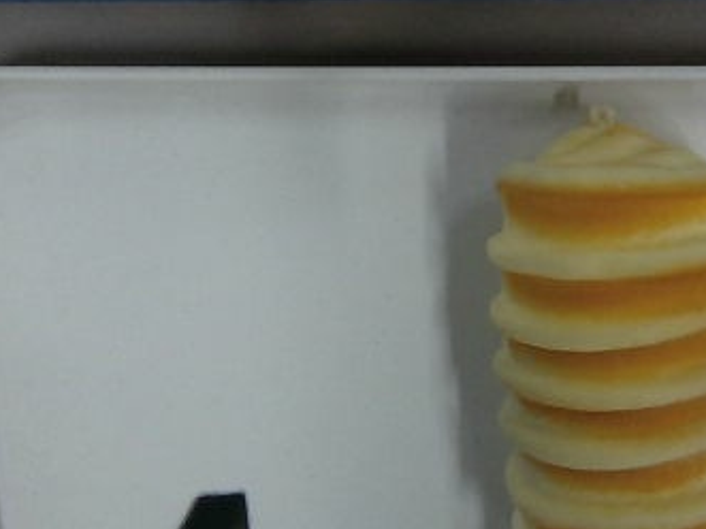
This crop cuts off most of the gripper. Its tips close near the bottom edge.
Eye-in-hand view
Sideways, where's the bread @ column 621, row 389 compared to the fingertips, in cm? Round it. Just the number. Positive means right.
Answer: 2
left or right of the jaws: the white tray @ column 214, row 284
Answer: left
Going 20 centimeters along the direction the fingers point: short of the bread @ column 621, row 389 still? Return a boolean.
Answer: false
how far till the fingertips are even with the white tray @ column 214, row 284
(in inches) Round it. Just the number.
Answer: 5
